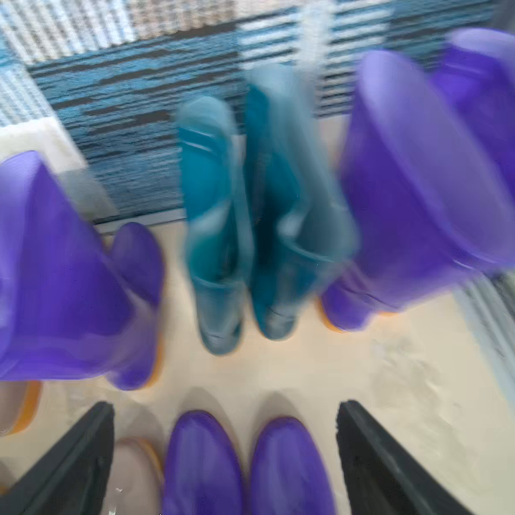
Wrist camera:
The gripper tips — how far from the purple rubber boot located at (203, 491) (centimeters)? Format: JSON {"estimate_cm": 27.9}
